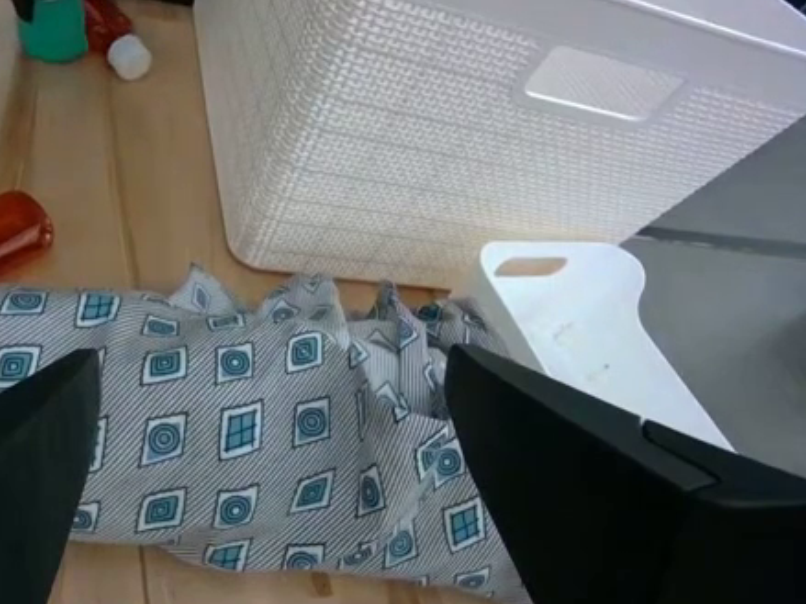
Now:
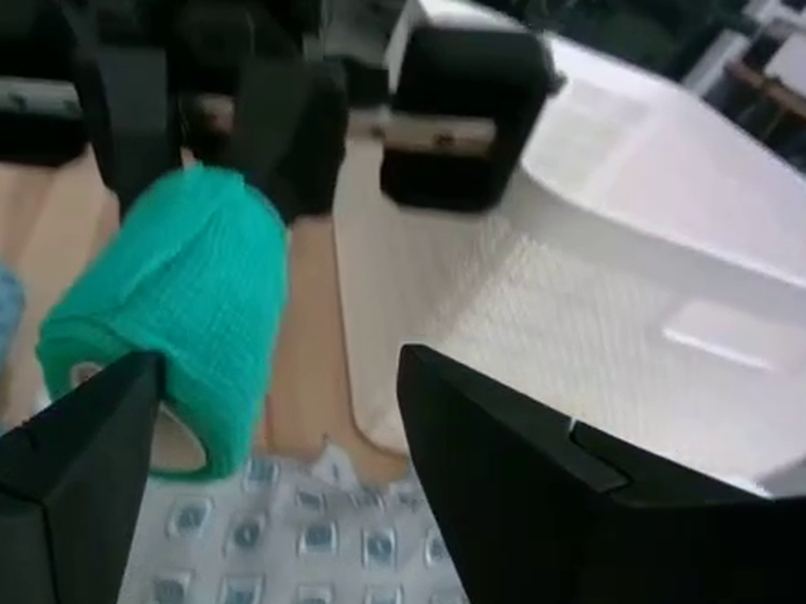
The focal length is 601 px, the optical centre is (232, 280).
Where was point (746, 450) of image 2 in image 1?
[611, 215]
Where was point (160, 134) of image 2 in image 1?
out of view
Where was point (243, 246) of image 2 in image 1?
moved
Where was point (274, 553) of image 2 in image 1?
[116, 388]
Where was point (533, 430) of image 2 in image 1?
on the gripper
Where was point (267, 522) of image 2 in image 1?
[106, 357]
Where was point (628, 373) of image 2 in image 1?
[496, 145]
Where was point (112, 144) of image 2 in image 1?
moved
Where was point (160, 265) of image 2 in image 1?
moved
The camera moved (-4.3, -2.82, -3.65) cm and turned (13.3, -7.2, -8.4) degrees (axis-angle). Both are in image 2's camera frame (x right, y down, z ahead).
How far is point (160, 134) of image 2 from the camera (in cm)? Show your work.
In image 1: out of view, so can't triangulate
Estimated depth ~ 16.8 cm
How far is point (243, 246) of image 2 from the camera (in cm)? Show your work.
In image 1: it moved, so can't triangulate
Estimated depth ~ 13.0 cm
